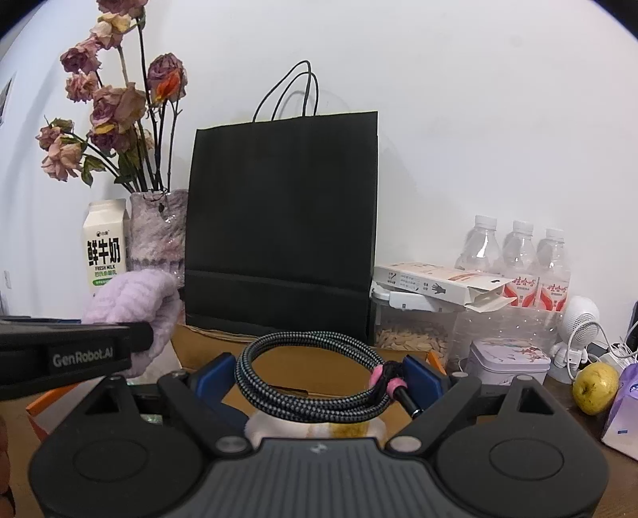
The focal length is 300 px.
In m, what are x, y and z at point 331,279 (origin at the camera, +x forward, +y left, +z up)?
(0.336, -0.013, 0.009)

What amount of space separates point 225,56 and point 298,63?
0.496ft

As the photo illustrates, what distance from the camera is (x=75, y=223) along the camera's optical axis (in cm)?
57.8

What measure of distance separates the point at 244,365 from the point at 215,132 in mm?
333

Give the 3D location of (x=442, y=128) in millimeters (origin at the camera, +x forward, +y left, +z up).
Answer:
(364, -180, 233)

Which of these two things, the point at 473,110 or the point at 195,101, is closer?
the point at 473,110

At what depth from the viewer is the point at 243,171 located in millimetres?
338

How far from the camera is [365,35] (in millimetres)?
345

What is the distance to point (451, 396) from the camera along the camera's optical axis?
2.97 inches

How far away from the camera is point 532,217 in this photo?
0.36 metres

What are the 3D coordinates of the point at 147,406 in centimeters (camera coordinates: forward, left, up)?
(7.7, 5.5, -3.8)

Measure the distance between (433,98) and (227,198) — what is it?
13.10 inches

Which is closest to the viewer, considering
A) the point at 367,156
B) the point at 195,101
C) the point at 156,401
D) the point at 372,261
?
the point at 156,401

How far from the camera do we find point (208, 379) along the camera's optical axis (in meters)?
0.11

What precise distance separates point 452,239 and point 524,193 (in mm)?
144

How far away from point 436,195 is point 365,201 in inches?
6.12

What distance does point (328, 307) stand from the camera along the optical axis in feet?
1.13

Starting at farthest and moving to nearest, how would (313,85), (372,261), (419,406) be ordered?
(313,85), (372,261), (419,406)

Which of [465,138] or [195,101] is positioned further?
[195,101]

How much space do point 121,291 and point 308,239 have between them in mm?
213

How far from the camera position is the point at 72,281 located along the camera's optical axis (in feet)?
2.06

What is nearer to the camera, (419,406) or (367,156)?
(419,406)

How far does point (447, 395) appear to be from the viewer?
0.252 ft
